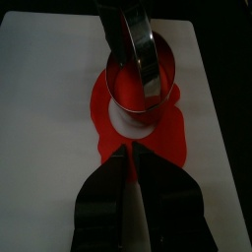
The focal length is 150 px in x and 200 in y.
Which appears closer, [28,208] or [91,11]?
[28,208]

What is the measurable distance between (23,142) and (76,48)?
0.340 feet

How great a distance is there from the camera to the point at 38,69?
182 mm

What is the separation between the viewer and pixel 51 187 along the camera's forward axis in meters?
0.136

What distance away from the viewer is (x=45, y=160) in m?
0.145

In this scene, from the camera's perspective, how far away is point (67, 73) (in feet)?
0.592

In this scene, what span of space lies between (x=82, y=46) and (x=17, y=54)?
80 mm

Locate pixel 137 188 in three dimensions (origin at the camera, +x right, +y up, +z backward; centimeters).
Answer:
(1.0, -4.1, -13.5)

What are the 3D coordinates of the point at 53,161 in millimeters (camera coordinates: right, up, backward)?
(-68, -25, -144)

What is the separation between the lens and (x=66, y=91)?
172mm

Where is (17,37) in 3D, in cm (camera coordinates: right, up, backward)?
(-14.2, 8.8, -19.9)

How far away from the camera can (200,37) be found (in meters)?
0.217

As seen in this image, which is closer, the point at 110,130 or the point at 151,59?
the point at 151,59

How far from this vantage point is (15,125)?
155mm

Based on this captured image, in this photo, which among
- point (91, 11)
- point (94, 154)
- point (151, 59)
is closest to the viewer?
point (151, 59)

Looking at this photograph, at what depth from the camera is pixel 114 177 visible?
0.088 m

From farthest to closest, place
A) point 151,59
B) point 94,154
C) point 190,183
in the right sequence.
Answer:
point 94,154 → point 151,59 → point 190,183

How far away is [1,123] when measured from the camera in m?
0.156

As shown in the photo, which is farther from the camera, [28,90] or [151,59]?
[28,90]

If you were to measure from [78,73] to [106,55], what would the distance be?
0.039 m

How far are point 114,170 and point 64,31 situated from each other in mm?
174

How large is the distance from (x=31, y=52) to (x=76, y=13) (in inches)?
2.96

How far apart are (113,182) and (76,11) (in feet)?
0.691
